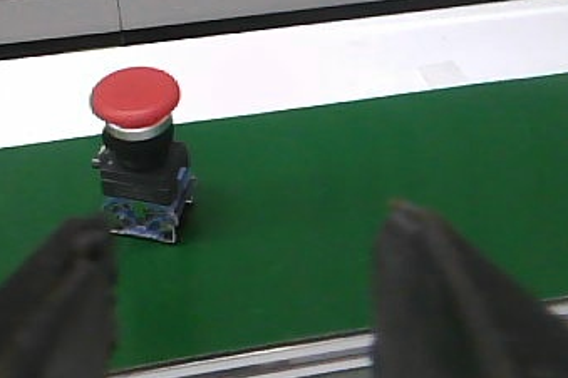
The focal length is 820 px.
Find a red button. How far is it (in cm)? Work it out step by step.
Pixel: (139, 96)
Opposite edges: (91, 97), (178, 97)
Apparent size = 178 - 91 = 87 px
True size ≈ 3.6 cm
Distance from the camera = focal length * true size / apparent size = 820 * 3.6 / 87 = 33.9 cm
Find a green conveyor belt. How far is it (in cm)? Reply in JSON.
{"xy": [530, 163], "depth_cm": 40.7}
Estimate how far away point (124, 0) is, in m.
0.623
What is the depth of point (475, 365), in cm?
8.3
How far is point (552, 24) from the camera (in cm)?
63.8
